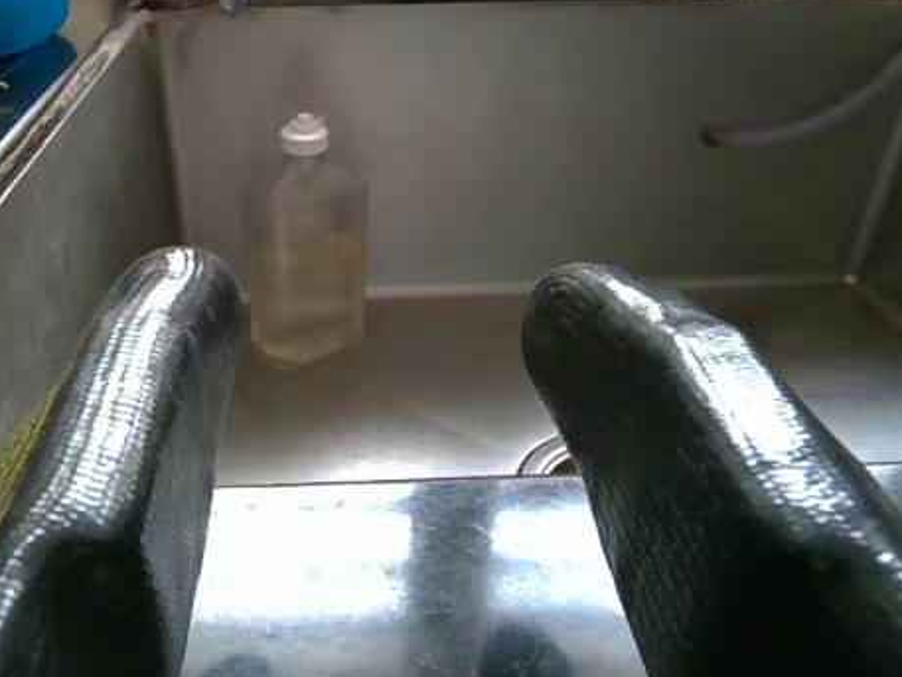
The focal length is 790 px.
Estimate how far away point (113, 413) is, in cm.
6.4
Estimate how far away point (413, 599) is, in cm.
10.4
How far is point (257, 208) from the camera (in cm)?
50.2
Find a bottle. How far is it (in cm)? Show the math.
Location: (304, 245)
Endpoints: (255, 239), (366, 239)
Size in pixels = 366 - 255 = 111 px
Actual size ~ 7.7 cm
Distance from the camera = focal length * actual size / size in pixels = 790 * 7.7 / 111 = 54.8 cm
